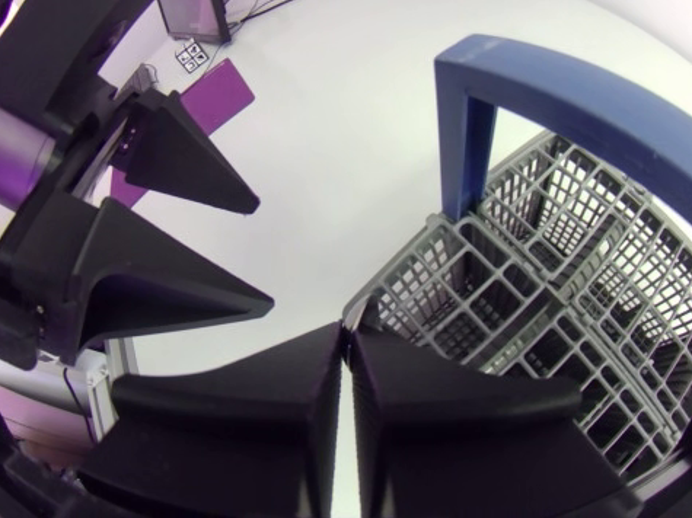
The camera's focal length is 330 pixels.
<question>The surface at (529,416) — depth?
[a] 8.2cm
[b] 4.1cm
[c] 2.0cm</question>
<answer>b</answer>
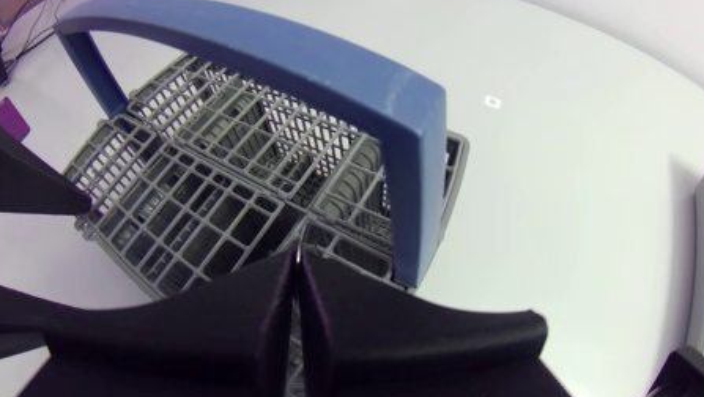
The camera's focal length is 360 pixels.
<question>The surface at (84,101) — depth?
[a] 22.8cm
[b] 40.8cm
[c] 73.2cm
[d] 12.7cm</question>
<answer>b</answer>
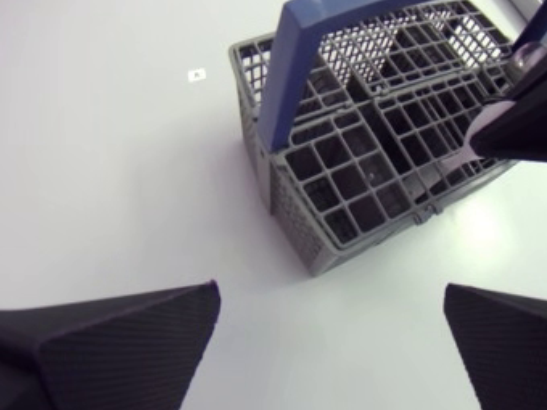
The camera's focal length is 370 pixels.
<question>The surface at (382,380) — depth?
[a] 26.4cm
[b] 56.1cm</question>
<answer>a</answer>
